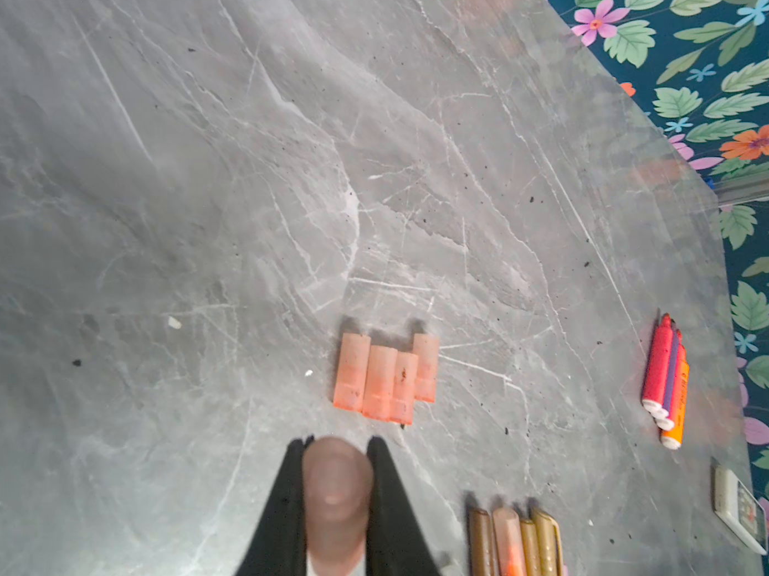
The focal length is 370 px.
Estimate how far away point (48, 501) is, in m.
0.131
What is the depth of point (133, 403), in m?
0.149
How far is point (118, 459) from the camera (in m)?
0.143
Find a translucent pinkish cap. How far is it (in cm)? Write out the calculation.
Location: (337, 492)
Opposite edges: (303, 506), (369, 506)
Size in the image = 369 - 303 = 66 px
Actual size ≈ 1.3 cm
Depth = focal length · actual size / size in the image = 370 · 1.3 / 66 = 7.3 cm
